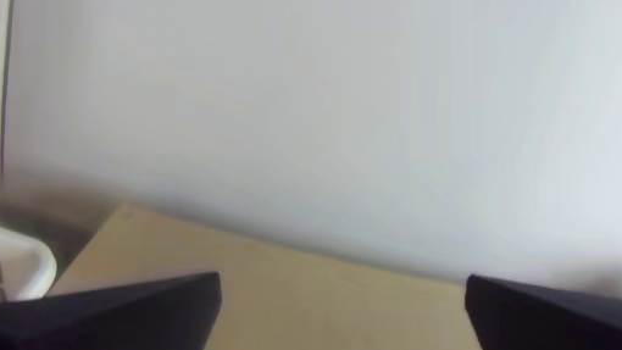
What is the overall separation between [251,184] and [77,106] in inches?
13.29

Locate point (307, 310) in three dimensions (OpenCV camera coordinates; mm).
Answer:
(-5, 159, 479)

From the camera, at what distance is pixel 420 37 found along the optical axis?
558 mm

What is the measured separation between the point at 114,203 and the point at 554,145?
2.535ft

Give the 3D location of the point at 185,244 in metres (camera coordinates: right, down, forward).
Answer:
(-0.166, 0.091, 0.535)

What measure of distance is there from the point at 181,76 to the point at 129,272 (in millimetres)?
304

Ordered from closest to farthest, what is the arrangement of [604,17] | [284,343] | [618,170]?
1. [284,343]
2. [604,17]
3. [618,170]

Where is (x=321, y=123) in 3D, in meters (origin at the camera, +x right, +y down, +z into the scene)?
(0.015, -0.076, 0.624)

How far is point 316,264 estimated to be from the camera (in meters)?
0.567

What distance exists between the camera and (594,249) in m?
0.688

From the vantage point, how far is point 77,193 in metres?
0.710

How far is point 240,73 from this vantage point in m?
0.600

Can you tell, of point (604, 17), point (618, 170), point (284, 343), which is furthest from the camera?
point (618, 170)

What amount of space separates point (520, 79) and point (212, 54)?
461mm

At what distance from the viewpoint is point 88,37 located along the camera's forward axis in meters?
0.588

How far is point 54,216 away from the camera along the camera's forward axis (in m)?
0.738

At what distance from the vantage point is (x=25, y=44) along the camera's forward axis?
59.9 cm

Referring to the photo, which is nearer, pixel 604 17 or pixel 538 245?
pixel 604 17

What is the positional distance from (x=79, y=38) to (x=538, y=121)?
0.752m

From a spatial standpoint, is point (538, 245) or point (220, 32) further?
point (538, 245)

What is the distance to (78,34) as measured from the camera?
0.587 meters

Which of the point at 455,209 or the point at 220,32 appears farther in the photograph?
the point at 455,209

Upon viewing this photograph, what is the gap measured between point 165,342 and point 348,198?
23.55 inches
